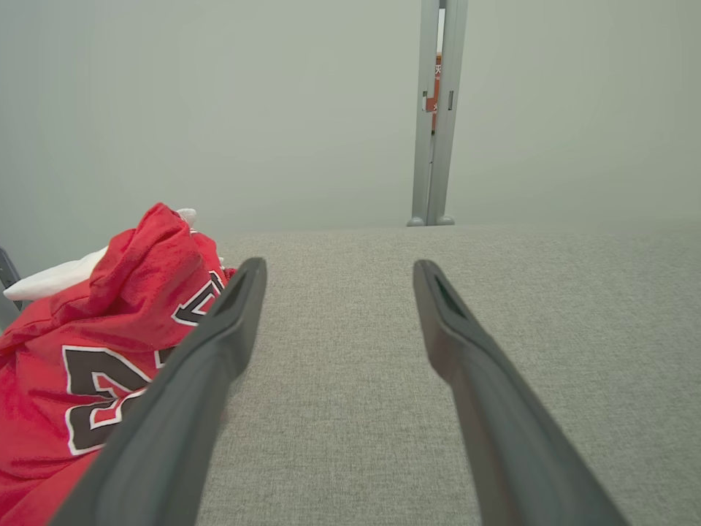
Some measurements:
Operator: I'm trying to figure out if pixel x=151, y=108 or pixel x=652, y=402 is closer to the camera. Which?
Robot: pixel x=652, y=402
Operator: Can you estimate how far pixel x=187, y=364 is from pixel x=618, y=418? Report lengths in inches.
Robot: roughly 10.2 in
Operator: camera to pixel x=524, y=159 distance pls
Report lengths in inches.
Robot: roughly 29.1 in
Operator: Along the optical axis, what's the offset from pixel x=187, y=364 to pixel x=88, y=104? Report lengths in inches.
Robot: roughly 22.0 in
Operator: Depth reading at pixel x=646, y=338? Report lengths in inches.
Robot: roughly 10.8 in
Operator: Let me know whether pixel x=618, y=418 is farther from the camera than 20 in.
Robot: no
